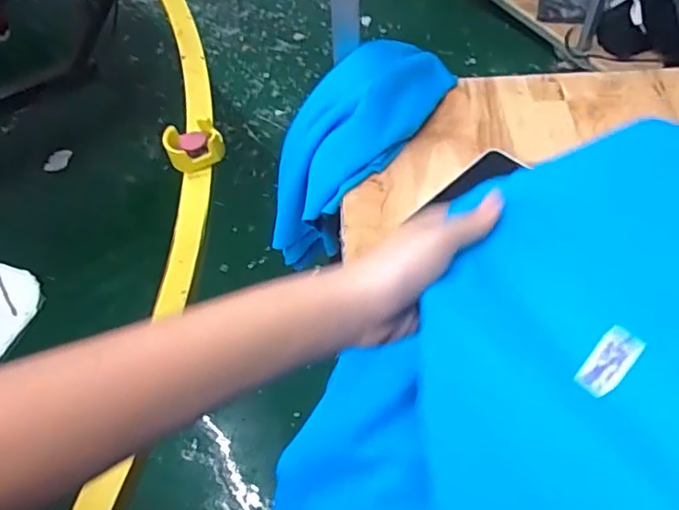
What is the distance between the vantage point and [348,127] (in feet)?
2.030

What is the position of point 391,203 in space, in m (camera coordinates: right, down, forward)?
(0.053, -0.053, 0.601)

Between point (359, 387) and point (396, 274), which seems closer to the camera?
point (396, 274)

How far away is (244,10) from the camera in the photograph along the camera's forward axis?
7.856 ft

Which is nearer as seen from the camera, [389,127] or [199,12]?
[389,127]

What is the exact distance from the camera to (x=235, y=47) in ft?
7.255

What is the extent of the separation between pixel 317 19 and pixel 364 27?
18.4 cm

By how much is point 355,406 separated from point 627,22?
72.22 inches

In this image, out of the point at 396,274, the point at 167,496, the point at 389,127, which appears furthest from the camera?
the point at 167,496

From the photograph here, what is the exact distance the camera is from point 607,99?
0.673m

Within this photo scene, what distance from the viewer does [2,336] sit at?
53.2 centimetres

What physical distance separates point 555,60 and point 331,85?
1577 mm

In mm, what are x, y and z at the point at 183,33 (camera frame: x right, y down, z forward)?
(-284, -403, 1080)

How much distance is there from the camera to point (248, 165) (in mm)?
1833

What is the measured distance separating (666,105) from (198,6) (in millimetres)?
2154

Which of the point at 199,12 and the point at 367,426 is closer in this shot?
the point at 367,426

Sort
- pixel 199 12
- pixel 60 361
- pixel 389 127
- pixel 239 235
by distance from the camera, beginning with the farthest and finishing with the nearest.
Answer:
pixel 199 12 → pixel 239 235 → pixel 389 127 → pixel 60 361

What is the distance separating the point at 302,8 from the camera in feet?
7.687

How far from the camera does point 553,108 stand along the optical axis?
669 mm

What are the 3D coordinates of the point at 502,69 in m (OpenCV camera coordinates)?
(0.563, -0.640, 2.036)

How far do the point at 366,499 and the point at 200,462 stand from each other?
0.975m

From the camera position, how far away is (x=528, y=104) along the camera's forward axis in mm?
676

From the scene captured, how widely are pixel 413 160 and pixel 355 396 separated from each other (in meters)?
0.312
